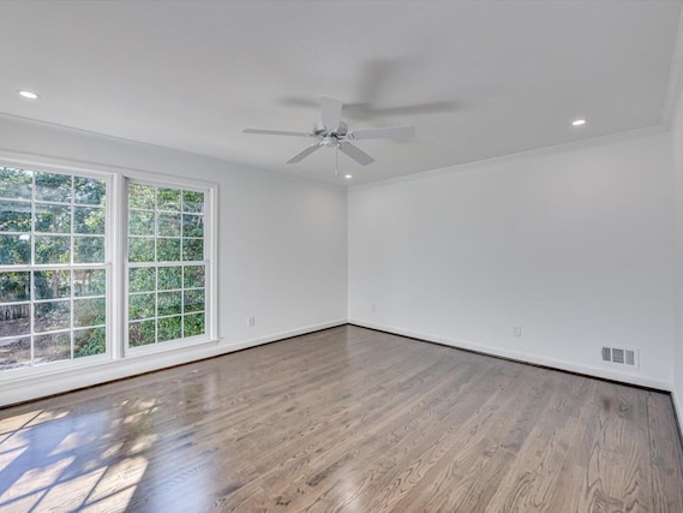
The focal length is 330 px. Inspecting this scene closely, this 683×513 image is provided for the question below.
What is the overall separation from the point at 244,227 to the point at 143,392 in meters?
2.29

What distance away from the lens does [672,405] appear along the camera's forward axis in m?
2.79

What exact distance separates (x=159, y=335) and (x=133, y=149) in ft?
7.07

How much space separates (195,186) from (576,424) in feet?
15.2

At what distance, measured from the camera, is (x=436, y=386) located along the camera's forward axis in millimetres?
3307

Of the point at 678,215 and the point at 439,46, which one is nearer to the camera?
the point at 439,46

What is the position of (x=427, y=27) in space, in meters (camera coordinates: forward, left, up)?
(1.76, -0.47, 1.24)

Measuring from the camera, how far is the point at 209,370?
3859 mm

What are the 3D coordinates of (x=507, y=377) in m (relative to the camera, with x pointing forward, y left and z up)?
(3.49, -1.79, -1.30)

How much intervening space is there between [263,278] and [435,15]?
3.92m

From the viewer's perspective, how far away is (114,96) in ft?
8.57

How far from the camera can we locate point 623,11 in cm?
161

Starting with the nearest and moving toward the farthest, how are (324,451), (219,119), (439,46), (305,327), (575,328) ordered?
(439,46) < (324,451) < (219,119) < (575,328) < (305,327)

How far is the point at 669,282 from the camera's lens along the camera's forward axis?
3020 millimetres

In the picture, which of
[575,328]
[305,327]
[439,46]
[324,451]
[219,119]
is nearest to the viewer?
[439,46]

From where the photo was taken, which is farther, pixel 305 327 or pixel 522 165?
pixel 305 327

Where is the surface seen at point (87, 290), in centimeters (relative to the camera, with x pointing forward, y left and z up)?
(353, 266, -35)

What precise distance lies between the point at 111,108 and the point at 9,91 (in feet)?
2.05

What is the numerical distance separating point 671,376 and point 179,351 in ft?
17.1

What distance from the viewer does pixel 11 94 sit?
2.60m

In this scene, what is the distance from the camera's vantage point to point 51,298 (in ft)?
10.9

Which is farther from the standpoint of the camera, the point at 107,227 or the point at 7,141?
the point at 107,227

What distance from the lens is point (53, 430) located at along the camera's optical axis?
2615 mm
